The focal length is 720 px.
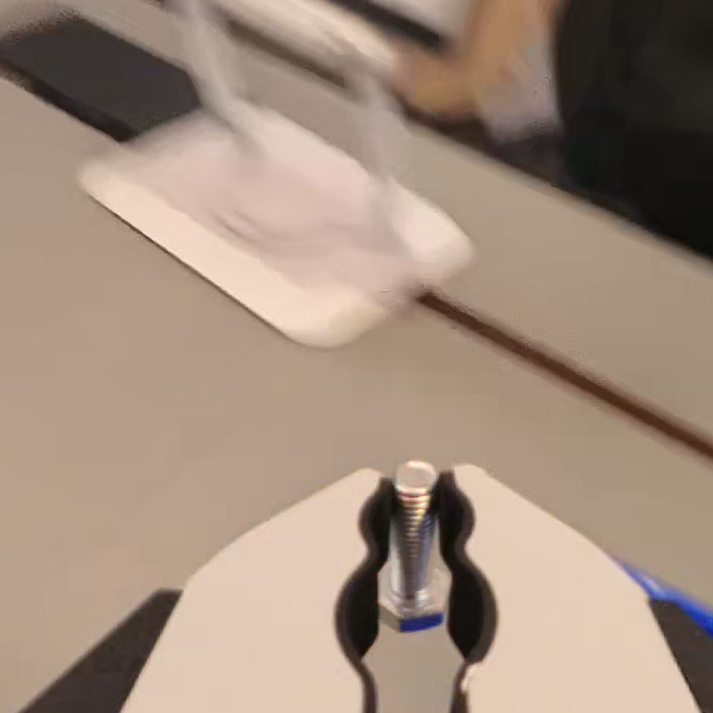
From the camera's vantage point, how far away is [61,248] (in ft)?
1.667

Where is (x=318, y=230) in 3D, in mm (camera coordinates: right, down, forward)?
(-24, -76, 525)

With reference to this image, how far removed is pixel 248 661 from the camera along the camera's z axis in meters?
0.079

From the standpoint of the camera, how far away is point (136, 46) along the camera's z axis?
706mm

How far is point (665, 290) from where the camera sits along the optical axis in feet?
1.680

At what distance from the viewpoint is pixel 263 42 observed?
1.437 meters

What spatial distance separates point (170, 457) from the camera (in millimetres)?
387

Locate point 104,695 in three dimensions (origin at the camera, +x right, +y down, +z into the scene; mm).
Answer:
(-28, 37, 74)

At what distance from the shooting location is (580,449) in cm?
40.3

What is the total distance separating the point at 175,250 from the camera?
0.507 metres

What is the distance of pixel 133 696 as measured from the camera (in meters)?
0.074

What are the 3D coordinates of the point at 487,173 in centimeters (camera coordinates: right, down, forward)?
(10.4, -13.2, 60.3)
